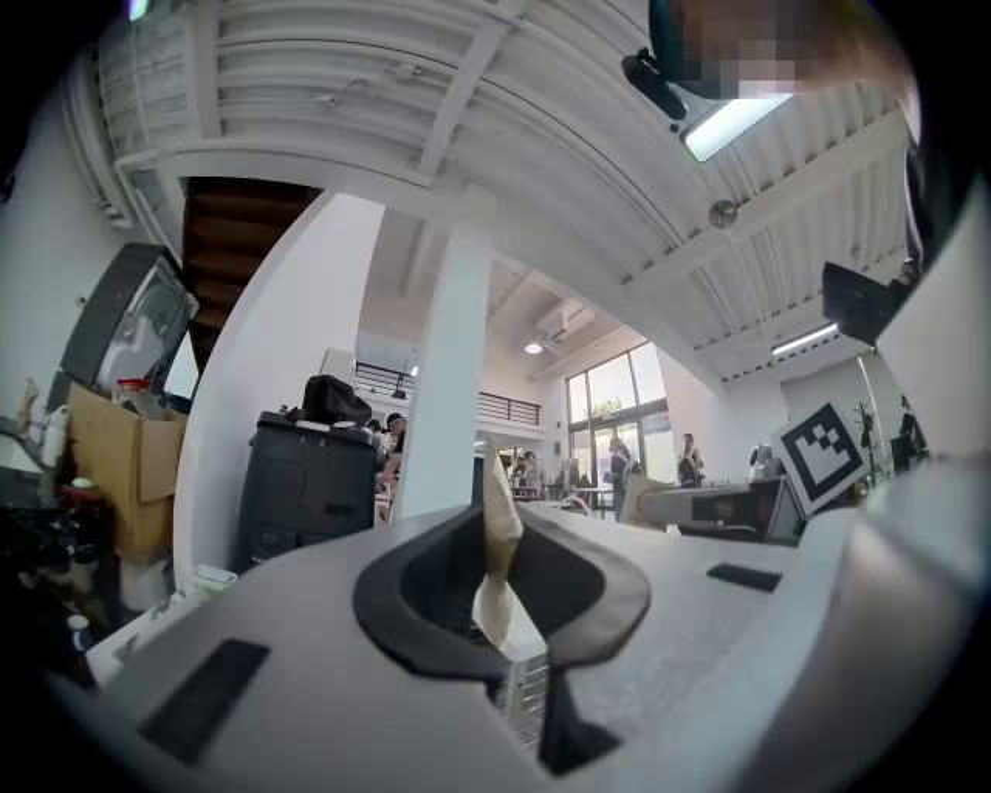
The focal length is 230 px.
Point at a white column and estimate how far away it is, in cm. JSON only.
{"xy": [438, 453], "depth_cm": 68.2}
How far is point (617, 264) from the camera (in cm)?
171.5
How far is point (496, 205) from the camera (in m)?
1.228
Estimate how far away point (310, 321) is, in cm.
133.0
